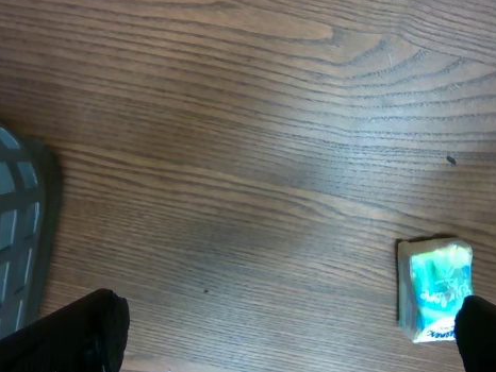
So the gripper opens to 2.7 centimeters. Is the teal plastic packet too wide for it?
yes
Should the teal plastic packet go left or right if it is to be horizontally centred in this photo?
left
